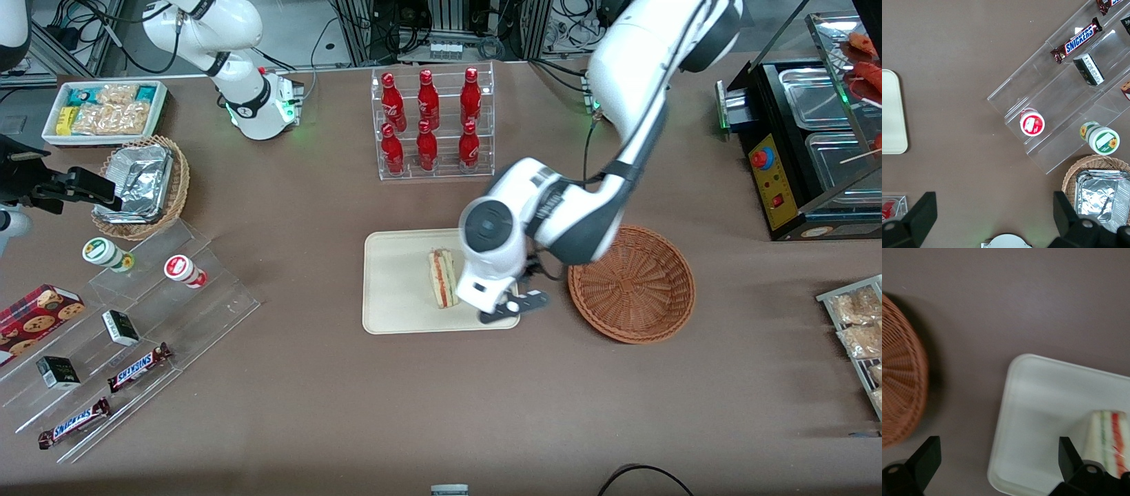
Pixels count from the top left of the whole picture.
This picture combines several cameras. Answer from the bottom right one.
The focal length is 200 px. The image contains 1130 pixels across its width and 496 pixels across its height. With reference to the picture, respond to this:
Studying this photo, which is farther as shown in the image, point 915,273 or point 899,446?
point 899,446

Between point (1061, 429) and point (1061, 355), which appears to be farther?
point (1061, 429)

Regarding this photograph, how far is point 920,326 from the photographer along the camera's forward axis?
1.161ft

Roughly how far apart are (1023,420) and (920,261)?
0.312 meters

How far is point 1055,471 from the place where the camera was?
348 millimetres

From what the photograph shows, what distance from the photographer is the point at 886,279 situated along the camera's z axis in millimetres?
353

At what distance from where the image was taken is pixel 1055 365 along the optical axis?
12.33 inches

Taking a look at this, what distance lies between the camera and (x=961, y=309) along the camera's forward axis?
0.333m

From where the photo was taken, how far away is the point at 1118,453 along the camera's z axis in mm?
265

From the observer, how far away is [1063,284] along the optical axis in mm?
290

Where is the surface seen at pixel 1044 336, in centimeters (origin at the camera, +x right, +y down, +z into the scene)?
(5.9, -5.6, 31.1)

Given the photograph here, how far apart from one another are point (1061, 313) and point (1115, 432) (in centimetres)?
19.3

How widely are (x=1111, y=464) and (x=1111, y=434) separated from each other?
0.135 feet

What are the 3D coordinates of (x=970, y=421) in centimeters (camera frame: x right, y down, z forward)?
(-6.5, 9.0, 36.9)

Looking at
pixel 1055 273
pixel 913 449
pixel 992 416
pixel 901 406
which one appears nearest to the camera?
pixel 1055 273

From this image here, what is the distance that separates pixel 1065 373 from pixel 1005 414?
4.86 inches

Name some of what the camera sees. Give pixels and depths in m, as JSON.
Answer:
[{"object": "tray", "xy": [1045, 402], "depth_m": 0.329}]

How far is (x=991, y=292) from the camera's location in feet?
1.039
